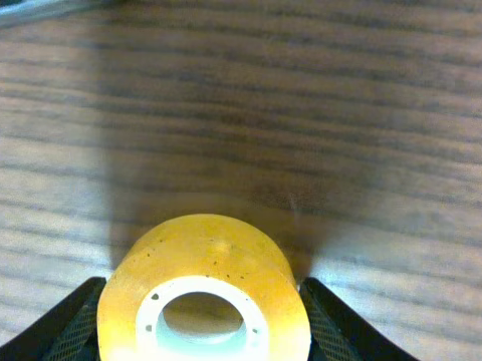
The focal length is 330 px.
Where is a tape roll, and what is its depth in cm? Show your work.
Position in the image: (205, 266)
Edge pixels: (105, 287), (295, 287)
Size in pixels = 295 - 105 = 190 px
Real size: about 4.5 cm
Distance = focal length * real size / size in pixels = 330 * 4.5 / 190 = 7.8 cm
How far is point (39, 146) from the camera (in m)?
0.09
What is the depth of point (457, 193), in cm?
8.6
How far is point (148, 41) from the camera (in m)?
0.08
